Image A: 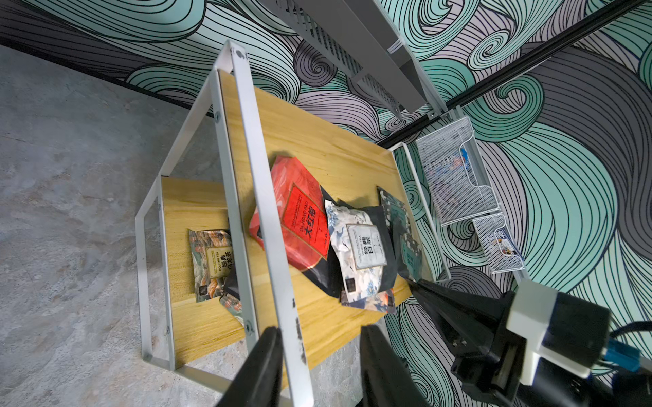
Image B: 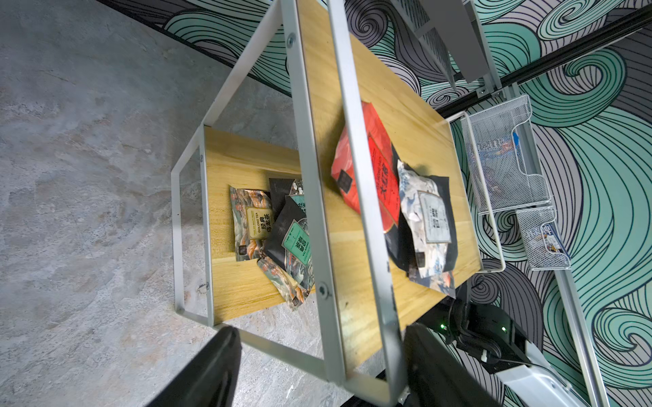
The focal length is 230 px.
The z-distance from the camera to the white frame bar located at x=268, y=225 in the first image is 12.2cm.
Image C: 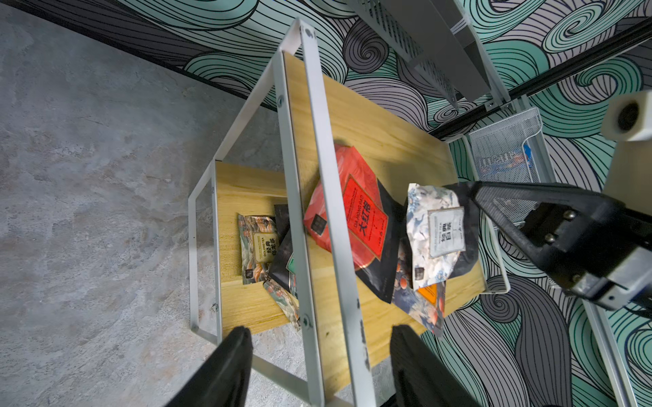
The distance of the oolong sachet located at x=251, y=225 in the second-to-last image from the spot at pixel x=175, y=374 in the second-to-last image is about 24.4cm.
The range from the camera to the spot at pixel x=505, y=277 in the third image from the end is 66.1cm.
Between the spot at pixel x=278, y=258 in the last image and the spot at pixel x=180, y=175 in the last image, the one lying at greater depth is the spot at pixel x=180, y=175 in the last image.
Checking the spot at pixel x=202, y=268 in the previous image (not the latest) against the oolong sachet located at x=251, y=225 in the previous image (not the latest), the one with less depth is the oolong sachet located at x=251, y=225 in the previous image (not the latest).
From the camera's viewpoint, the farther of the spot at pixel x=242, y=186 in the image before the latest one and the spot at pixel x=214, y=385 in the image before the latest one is the spot at pixel x=242, y=186 in the image before the latest one.
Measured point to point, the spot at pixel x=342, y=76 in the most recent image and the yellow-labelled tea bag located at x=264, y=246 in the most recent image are 45.6cm apart.
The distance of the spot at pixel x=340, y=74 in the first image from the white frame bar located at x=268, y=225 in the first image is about 55.0cm.
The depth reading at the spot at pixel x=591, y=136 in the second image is 55.8cm.
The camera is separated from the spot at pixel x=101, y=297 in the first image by 32.1cm.
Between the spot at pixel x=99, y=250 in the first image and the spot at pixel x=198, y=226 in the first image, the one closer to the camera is the spot at pixel x=198, y=226 in the first image.
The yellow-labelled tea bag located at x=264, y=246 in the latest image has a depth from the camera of 29.1cm.
